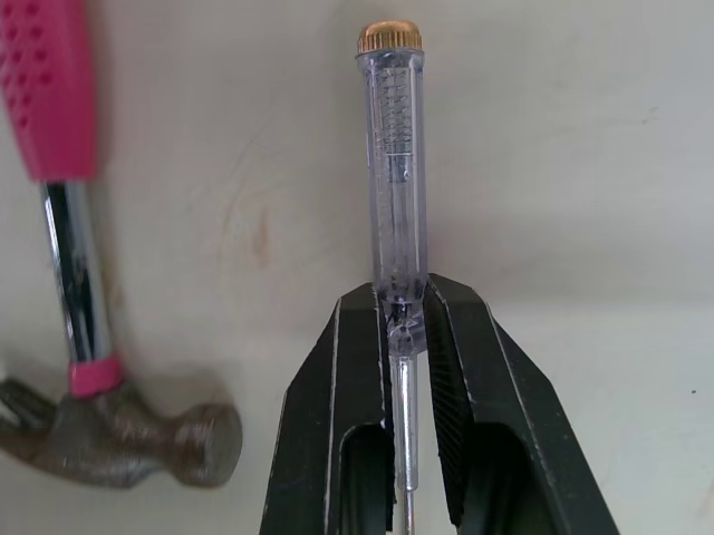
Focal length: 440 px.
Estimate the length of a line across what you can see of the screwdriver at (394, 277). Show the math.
Actual size: about 1.2 cm
Edges: (374, 278), (426, 276)
Size in pixels = sqrt((426 - 374)^2 + (278 - 276)^2) = 52 px
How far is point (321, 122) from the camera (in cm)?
9.9
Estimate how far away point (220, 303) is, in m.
0.111
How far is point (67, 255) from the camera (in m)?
0.109
